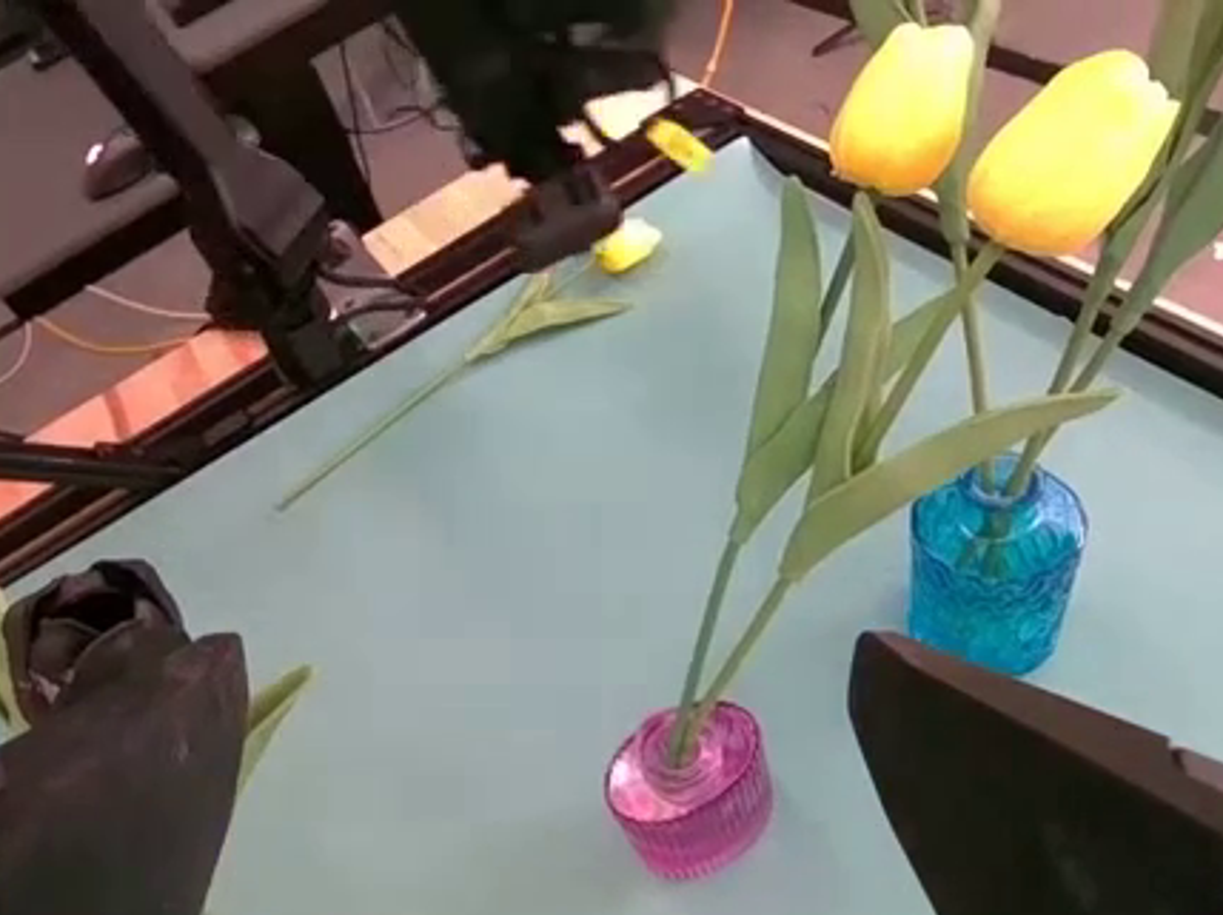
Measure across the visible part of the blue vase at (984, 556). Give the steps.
Actual span ≈ 6.5 cm
Endpoints: (912, 536), (1074, 581)
Span in the image = √((1074 − 912)² + (581 − 536)²) = 168 px
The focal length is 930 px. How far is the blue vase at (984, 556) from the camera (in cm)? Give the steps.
Depth = focal length × actual span / span in the image = 930 × 6.5 / 168 = 36.0 cm
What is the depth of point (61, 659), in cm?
15.9
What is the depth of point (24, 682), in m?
0.166
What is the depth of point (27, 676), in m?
0.165
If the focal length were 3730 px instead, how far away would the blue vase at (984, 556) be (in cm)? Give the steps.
Depth = focal length × actual span / span in the image = 3730 × 6.5 / 168 = 144.3 cm
